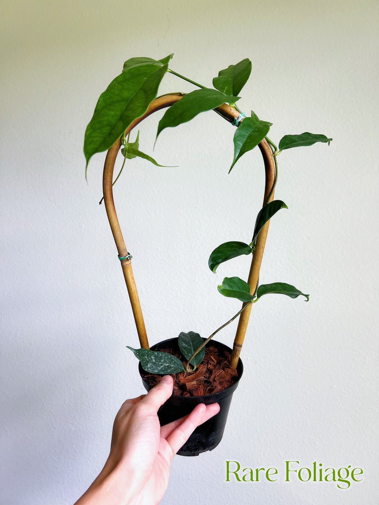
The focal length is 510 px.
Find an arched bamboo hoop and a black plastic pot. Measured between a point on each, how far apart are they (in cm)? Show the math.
Arched bamboo hoop: pixel (121, 242), depth ≈ 59.8 cm
Black plastic pot: pixel (189, 403), depth ≈ 61.2 cm
Difference across the image ≈ 20.8 cm
Depth difference = 61.2 − 59.8 = 1.4 cm
Distance = √(difference across the image² + depth difference²) = √(20.8² + 1.4²) = 20.8 cm
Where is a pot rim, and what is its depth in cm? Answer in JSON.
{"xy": [206, 396], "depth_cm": 60.1}
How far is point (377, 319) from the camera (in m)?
0.881
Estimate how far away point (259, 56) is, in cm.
82.0
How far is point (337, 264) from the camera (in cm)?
88.0
